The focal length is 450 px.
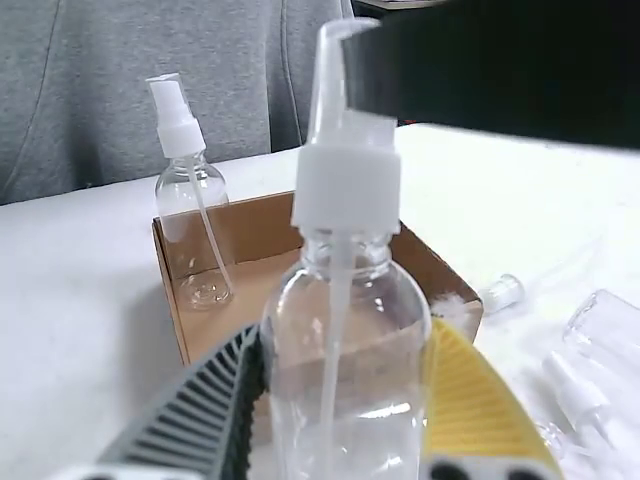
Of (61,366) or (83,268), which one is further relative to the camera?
(83,268)

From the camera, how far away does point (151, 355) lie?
27.4cm

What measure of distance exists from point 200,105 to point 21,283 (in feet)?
0.750

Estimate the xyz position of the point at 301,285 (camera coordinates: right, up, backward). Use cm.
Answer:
(-0.5, -1.1, -10.9)

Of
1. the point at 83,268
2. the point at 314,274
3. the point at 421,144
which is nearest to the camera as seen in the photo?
the point at 314,274

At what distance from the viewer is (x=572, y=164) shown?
491mm

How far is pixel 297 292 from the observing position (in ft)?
0.359

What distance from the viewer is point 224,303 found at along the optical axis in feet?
1.018

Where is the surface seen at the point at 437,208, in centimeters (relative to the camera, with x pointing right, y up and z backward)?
(10.7, 2.9, -41.6)

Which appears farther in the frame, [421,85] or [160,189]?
[160,189]

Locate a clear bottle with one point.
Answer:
(345, 339)

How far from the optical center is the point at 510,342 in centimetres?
28.5

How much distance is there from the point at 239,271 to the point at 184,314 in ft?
0.177

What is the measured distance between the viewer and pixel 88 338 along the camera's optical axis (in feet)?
0.934

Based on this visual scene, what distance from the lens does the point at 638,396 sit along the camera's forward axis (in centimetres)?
25.3

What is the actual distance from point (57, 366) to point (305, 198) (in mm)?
240

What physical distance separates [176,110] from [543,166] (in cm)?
40.1

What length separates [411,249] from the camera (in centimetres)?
29.1
